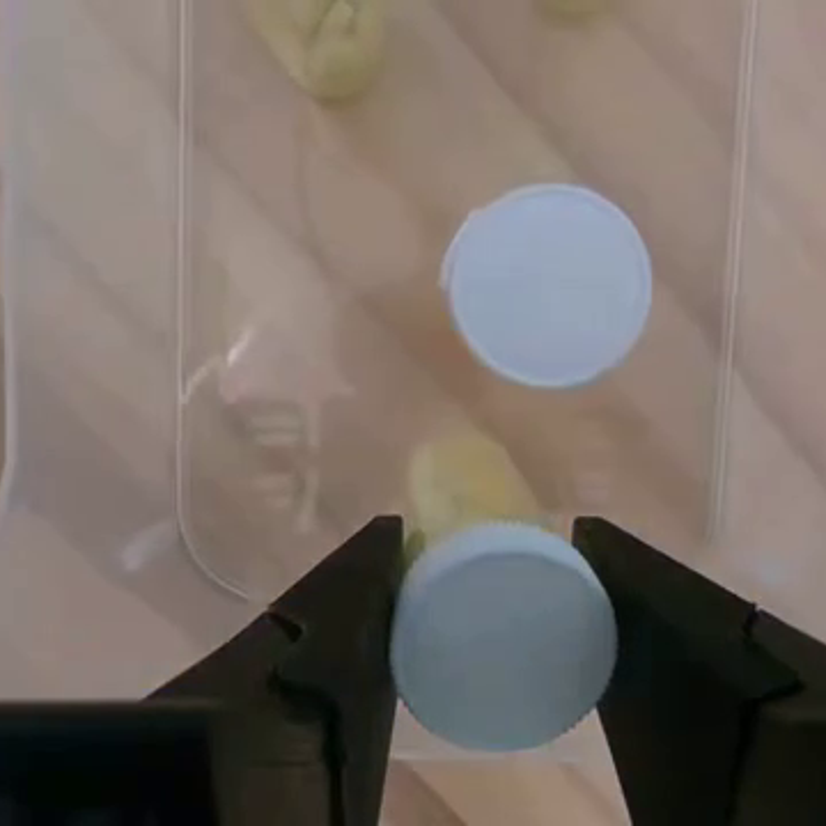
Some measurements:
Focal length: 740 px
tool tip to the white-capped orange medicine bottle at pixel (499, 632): 28 mm.
